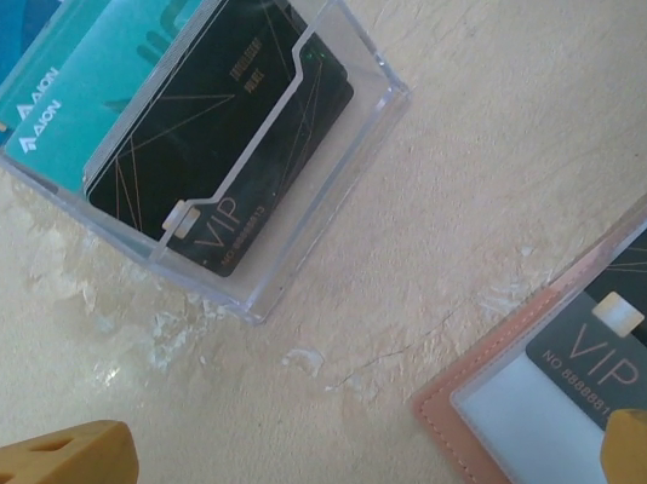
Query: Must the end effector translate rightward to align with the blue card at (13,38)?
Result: No
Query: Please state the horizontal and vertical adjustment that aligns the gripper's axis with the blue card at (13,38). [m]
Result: It's 0.116 m left and 0.071 m up.
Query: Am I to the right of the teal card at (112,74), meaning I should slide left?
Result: Yes
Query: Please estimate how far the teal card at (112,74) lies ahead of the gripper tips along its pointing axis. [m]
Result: Approximately 0.094 m.
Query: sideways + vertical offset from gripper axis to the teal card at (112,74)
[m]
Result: Shift 0.082 m left and 0.060 m up.
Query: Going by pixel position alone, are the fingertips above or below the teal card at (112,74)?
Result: In the frame, the fingertips are below the teal card at (112,74).
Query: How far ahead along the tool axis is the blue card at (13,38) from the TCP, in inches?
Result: Still 4.0 in.
